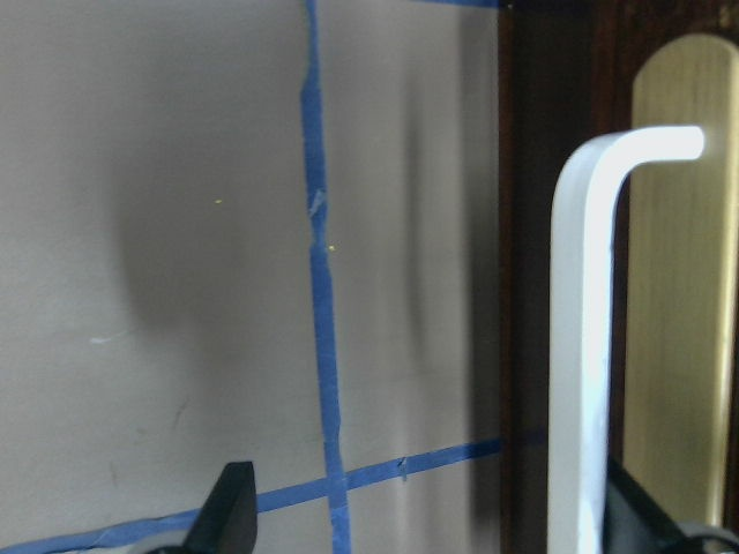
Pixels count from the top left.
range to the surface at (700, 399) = 150mm.
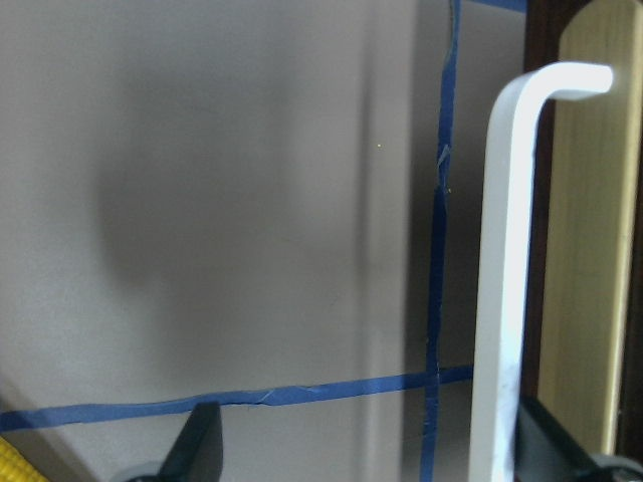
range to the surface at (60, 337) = 230mm.
